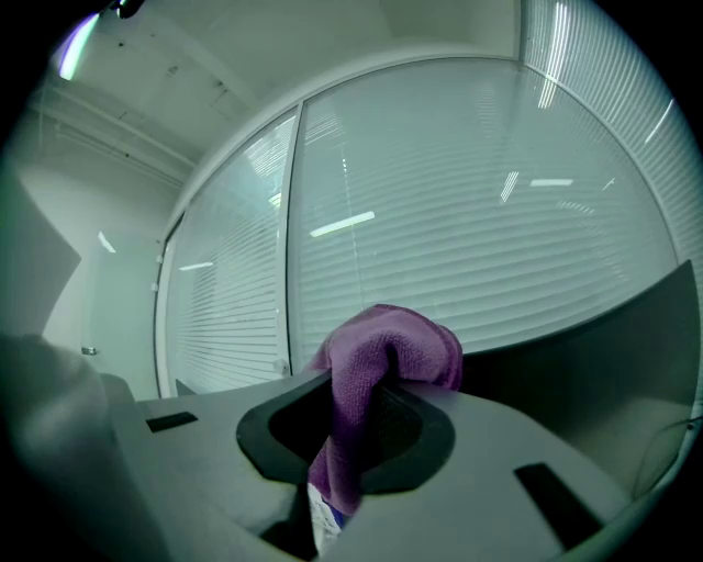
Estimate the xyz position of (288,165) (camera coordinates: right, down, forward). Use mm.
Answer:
(-211, -390, 466)

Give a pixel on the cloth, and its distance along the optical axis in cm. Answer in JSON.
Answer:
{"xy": [378, 378], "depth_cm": 8.1}

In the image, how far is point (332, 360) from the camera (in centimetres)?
9.0

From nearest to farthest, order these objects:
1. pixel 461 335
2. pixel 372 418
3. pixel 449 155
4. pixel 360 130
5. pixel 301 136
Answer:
1. pixel 372 418
2. pixel 461 335
3. pixel 449 155
4. pixel 360 130
5. pixel 301 136

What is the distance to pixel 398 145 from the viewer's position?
33.5 cm

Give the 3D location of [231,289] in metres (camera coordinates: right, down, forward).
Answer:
(-0.387, 0.021, 0.466)

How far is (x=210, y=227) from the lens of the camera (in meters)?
0.665

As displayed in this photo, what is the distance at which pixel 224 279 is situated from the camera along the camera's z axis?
1.627 feet

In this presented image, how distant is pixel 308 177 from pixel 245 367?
22.02 inches

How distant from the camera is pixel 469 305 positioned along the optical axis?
23.0cm

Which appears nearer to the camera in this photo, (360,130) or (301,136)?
(360,130)

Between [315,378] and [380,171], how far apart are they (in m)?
0.408

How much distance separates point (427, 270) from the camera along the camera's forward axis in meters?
0.265

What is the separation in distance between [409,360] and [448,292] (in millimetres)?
209

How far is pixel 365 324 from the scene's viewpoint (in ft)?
0.317

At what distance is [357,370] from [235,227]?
2.218 ft

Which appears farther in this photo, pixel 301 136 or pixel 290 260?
pixel 301 136

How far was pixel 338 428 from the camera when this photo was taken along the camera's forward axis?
82 mm
